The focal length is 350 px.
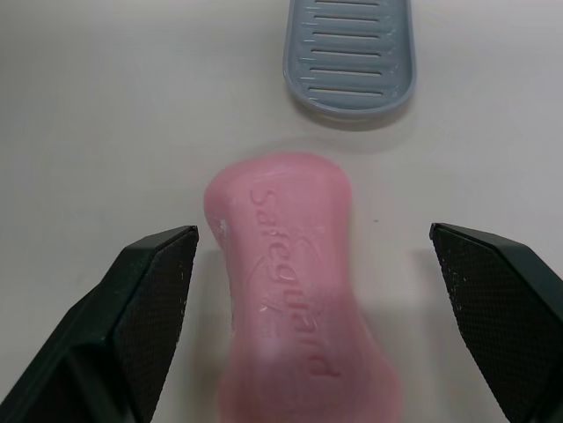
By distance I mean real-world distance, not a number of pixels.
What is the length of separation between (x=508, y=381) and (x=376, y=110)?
10.1 cm

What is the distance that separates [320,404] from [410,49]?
14.1cm

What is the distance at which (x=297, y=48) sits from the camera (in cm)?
14.9

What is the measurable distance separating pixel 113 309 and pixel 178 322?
0.085ft

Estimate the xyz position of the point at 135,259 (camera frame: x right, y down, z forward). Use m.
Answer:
(-0.031, 0.010, 0.070)

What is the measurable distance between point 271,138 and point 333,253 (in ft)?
0.21

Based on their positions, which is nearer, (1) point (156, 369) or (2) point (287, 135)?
(1) point (156, 369)

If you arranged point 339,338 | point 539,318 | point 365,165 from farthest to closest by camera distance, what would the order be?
1. point 365,165
2. point 339,338
3. point 539,318

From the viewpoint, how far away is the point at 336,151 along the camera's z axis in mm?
138

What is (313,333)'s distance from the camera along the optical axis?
3.26 inches

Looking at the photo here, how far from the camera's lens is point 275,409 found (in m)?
0.08

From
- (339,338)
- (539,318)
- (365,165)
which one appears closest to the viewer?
(539,318)

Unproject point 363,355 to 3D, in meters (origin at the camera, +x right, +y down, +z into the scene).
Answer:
(0.019, 0.035, 0.084)

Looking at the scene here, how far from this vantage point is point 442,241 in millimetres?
96

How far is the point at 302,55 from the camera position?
0.483ft

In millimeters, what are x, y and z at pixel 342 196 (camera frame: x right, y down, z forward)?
(18, -5, 106)

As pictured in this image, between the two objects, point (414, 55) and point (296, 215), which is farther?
point (414, 55)

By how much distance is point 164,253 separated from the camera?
77 millimetres

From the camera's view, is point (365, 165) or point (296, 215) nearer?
point (296, 215)

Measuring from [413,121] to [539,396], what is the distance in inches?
4.32

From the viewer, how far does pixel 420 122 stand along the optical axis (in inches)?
5.68

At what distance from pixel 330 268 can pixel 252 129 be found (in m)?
0.07

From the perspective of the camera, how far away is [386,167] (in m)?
0.14
